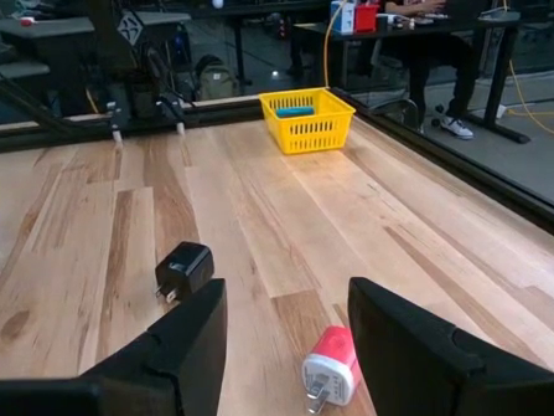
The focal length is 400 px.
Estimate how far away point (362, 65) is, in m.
3.307
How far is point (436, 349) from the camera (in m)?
0.067
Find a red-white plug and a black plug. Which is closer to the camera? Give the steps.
Red-white plug: pixel (330, 368), depth ≈ 22.0 cm
Black plug: pixel (184, 271), depth ≈ 30.8 cm
Comparison: 22.0 < 30.8
Closer: red-white plug
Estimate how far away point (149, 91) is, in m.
0.687
